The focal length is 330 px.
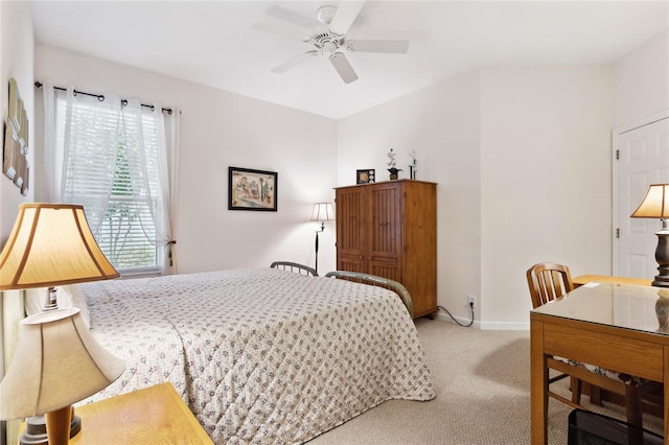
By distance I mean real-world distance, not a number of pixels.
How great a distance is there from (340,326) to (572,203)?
305 centimetres

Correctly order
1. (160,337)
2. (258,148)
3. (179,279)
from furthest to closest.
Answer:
(258,148) → (179,279) → (160,337)

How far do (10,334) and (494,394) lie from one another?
8.33 ft

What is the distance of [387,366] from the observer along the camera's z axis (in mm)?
2082

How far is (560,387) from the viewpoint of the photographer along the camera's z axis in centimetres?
232

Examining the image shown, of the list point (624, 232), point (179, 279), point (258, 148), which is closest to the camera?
point (179, 279)

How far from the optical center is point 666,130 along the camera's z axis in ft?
9.27

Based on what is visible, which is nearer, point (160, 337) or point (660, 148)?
point (160, 337)

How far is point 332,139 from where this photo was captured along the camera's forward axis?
520 cm

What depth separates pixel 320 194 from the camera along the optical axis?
5020 millimetres

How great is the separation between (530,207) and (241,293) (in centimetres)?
311

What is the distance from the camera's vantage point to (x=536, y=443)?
1489 mm

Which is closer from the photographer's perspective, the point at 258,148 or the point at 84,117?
the point at 84,117

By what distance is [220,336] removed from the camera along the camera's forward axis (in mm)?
1473

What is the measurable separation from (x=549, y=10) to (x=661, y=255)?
1952 mm

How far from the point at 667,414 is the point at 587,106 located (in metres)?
3.32

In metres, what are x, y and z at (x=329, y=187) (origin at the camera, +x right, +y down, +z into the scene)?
(-0.07, -0.55, 5.14)

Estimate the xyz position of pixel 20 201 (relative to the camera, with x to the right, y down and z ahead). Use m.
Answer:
(-1.82, -0.12, 1.90)

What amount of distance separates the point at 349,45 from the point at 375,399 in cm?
264

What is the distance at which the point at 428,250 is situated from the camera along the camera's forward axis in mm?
3857

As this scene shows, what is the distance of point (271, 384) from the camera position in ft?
5.13

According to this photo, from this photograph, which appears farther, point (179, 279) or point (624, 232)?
point (624, 232)

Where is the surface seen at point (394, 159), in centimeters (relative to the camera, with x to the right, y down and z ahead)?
(81, -85, 442)
